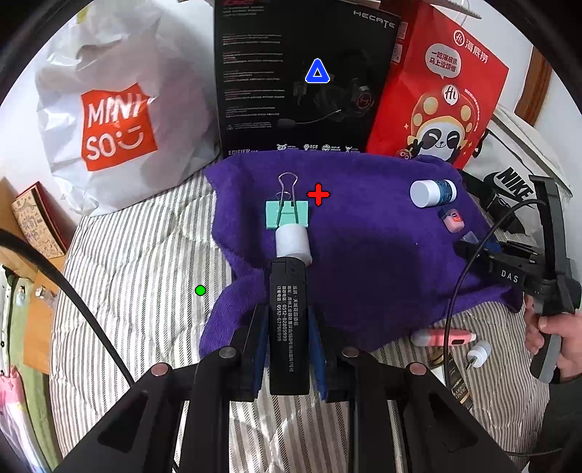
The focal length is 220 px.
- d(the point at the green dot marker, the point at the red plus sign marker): 16.6 cm
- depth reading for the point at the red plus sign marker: 25.3 cm
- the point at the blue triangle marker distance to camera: 19.1 cm
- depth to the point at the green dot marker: 18.6 cm
